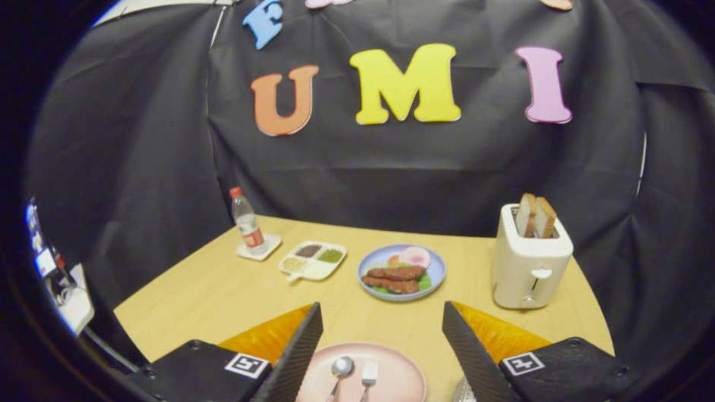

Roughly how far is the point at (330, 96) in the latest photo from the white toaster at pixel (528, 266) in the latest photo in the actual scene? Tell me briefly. About 0.792 m, straight-line.
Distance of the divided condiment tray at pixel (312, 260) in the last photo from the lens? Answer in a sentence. It's roughly 0.595 m from the lens.
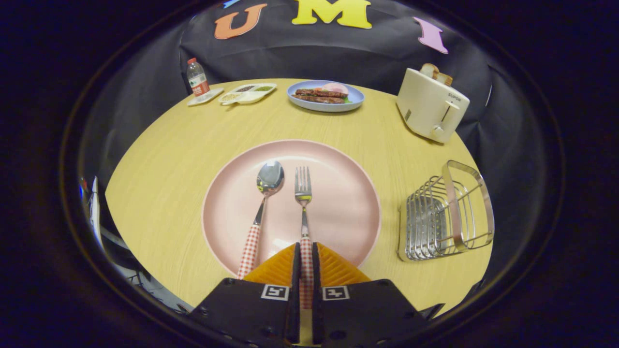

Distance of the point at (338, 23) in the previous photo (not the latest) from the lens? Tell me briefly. Around 0.650 m.
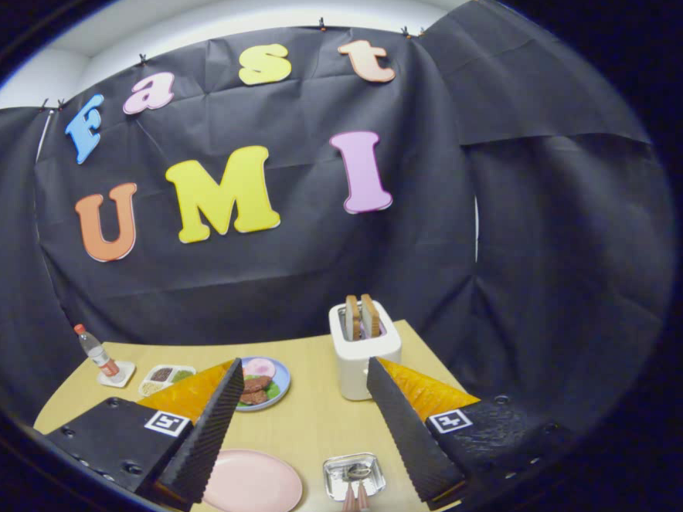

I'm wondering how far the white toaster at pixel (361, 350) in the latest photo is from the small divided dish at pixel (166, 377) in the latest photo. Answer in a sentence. I get 0.511 m.
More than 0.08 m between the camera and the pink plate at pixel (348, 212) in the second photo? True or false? True.
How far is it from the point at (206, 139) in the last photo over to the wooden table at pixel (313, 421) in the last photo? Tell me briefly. ~0.911 m
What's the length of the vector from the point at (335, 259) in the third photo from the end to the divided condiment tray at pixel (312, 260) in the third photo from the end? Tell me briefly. Approximately 0.061 m.
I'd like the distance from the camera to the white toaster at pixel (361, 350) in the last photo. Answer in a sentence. That's 0.386 m.
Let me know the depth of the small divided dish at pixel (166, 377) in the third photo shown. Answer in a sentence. The depth is 0.443 m.
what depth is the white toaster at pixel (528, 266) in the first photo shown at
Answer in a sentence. That's 0.304 m.
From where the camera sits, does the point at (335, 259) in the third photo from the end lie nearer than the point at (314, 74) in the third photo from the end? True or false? True.
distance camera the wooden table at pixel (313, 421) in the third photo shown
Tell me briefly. 0.377 m or so.
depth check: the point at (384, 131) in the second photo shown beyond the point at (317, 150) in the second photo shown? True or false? True.
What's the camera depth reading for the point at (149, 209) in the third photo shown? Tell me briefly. 0.619 m from the camera.
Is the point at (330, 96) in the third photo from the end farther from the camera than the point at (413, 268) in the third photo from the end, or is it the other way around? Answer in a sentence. I'd go with the point at (330, 96) in the third photo from the end.
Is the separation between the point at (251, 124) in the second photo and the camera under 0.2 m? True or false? False.
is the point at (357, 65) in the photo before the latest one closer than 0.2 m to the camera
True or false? False.
